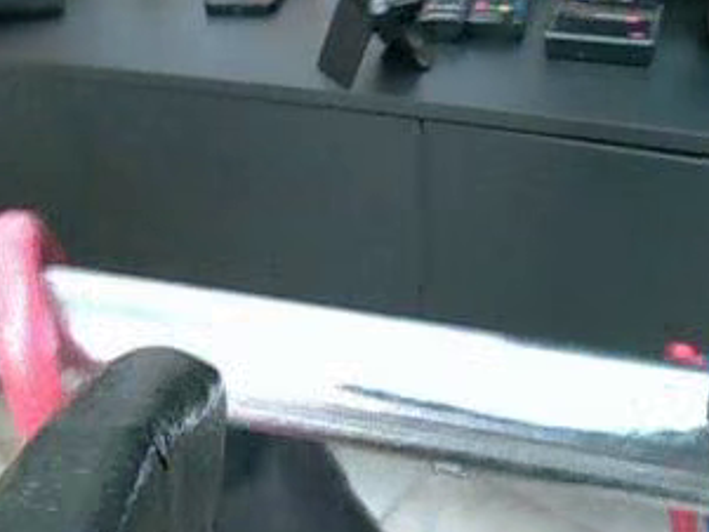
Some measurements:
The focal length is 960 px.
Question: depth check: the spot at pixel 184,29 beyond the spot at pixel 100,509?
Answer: Yes.

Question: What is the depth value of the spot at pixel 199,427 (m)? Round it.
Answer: Estimated at 0.09 metres.

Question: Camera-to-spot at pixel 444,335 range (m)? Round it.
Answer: I'd estimate 0.14 metres.

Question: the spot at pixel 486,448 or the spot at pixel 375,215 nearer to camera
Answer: The nearer one is the spot at pixel 486,448.

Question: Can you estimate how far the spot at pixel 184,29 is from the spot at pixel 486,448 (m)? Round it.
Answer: It comes to 0.89 metres.

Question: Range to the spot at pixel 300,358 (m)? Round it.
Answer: 0.14 metres.

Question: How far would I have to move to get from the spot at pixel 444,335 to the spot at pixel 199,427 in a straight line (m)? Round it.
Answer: Around 0.06 metres, point to point.

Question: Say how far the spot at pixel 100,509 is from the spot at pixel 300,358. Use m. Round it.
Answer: Somewhere around 0.08 metres.

